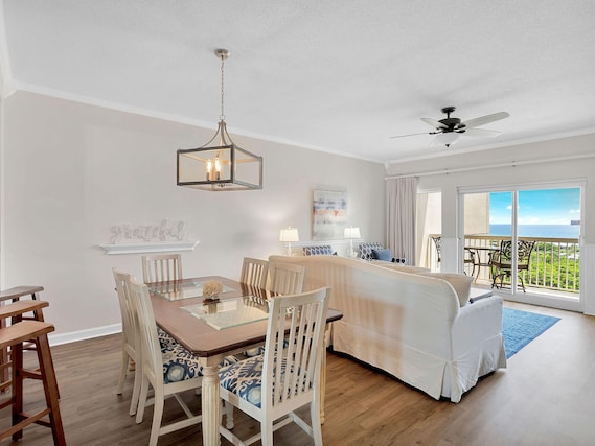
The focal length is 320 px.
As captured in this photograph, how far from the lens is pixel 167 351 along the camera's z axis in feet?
6.78

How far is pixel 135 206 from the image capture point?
3769mm

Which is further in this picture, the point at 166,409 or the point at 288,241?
the point at 288,241

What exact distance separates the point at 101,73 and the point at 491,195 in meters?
6.11

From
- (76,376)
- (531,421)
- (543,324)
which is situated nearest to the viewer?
(531,421)

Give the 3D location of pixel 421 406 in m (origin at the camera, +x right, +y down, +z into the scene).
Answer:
(0.89, 1.33, 2.37)

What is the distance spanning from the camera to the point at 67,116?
334 centimetres

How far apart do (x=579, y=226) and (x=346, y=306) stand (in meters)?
4.31

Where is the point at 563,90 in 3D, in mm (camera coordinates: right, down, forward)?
(2700, -1353, 3401)

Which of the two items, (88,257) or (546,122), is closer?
(88,257)

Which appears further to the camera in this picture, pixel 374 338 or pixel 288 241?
pixel 288 241

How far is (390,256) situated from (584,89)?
3.89 meters

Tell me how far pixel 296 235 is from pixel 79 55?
11.0 ft

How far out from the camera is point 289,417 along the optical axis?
1.93 meters

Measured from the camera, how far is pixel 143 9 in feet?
6.72

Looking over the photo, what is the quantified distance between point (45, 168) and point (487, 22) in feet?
13.3

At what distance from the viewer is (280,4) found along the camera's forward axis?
2.02m

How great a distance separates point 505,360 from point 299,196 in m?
3.59

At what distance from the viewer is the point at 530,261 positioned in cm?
558

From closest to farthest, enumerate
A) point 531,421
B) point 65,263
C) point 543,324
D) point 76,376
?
point 531,421 → point 76,376 → point 65,263 → point 543,324

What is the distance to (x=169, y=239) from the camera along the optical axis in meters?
4.03

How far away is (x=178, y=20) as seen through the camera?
7.10 ft

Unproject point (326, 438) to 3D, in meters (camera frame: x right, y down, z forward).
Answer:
(0.18, 1.31, 1.98)
